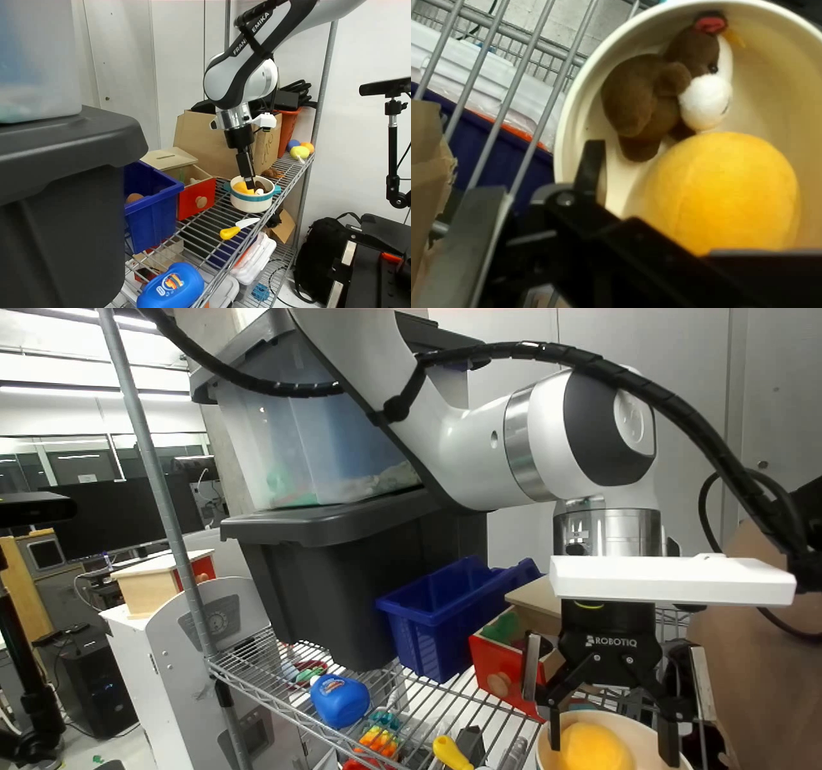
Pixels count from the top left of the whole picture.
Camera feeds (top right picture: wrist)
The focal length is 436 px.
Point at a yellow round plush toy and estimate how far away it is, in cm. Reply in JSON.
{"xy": [729, 192], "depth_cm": 16.3}
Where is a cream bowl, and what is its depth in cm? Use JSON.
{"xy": [803, 75], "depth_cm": 18.3}
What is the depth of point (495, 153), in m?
0.582
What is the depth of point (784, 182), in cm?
17.2
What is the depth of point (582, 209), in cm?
11.2
